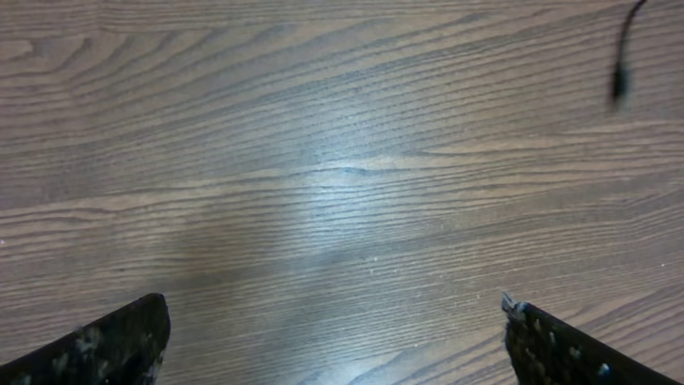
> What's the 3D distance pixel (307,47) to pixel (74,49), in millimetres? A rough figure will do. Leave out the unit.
180
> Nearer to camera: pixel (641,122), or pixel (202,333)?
pixel (202,333)
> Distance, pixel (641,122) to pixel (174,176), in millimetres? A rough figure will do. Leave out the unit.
437
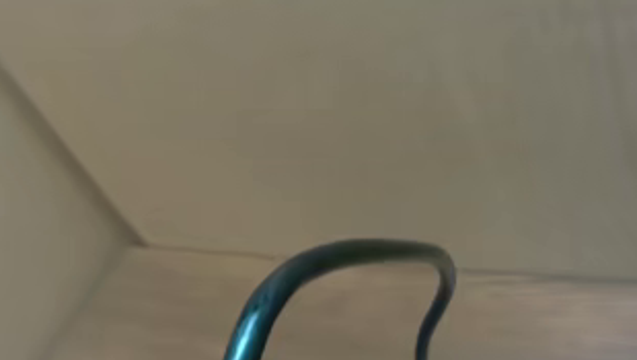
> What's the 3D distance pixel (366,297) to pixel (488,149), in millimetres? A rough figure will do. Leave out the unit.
294
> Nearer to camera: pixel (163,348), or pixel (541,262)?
pixel (541,262)
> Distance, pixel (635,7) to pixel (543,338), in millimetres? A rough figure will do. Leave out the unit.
376
